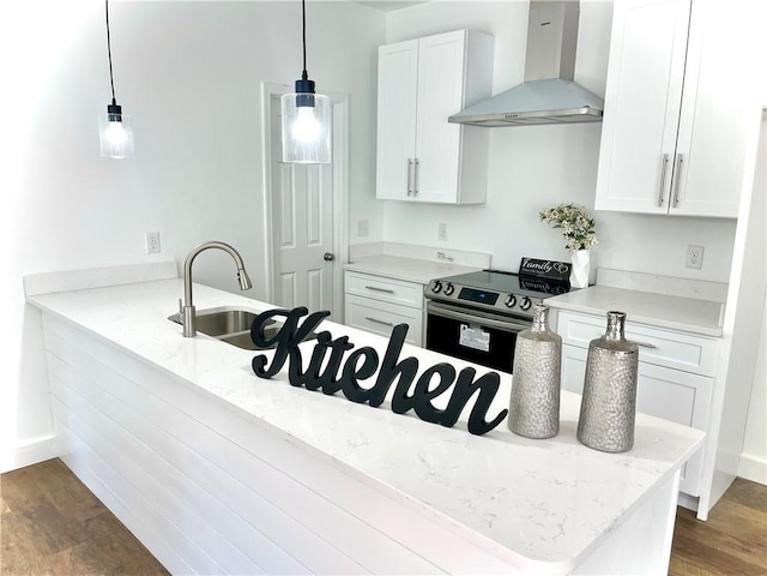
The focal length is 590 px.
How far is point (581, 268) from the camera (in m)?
3.316
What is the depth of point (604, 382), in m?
1.252
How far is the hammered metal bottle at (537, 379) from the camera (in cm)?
130.3
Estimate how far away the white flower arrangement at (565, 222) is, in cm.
332.8
